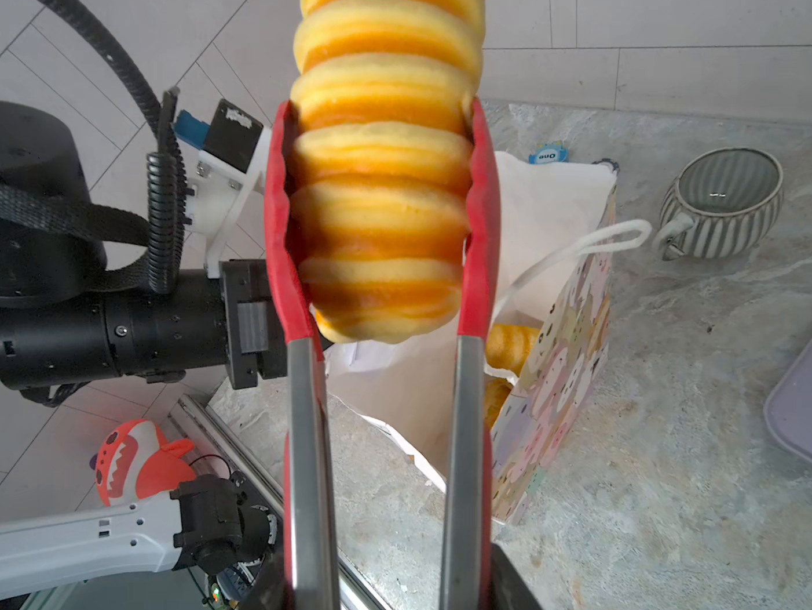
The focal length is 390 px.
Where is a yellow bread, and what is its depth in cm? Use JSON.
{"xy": [367, 88], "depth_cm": 9.8}
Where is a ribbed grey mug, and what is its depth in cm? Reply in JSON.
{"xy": [726, 175], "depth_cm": 42.0}
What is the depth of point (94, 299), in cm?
20.5
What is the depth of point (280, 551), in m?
0.499
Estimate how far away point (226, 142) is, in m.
0.221
